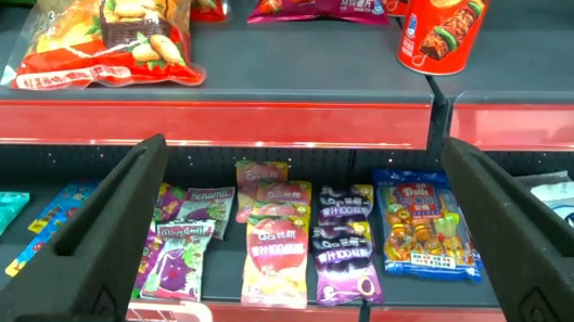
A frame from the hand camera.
The spot at (225, 211) is at a depth of 71.0 centimeters.
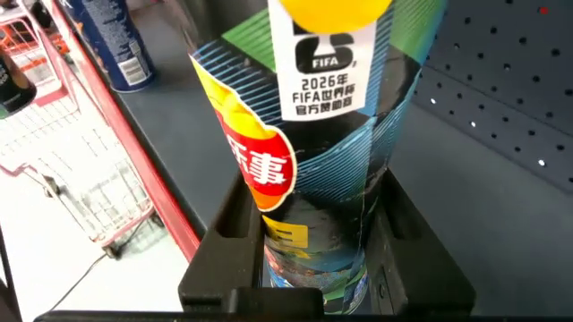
The spot at (510, 187) is at a depth of 29.5 centimeters.
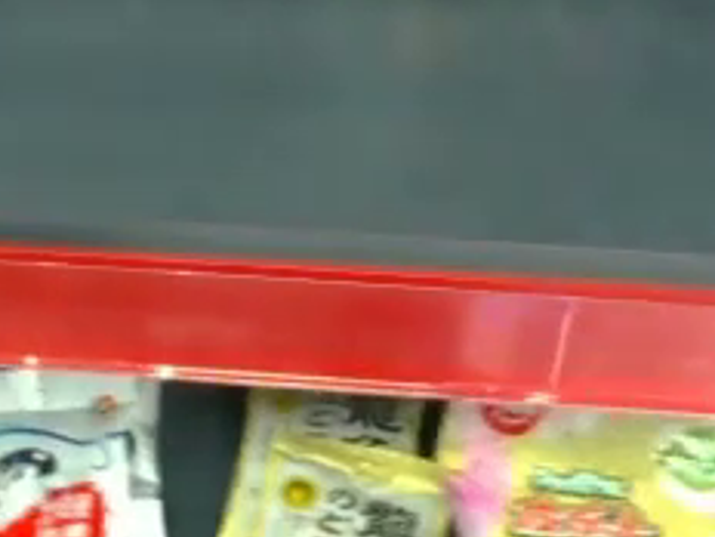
The spot at (488, 50) is at a depth of 38.8 centimeters.
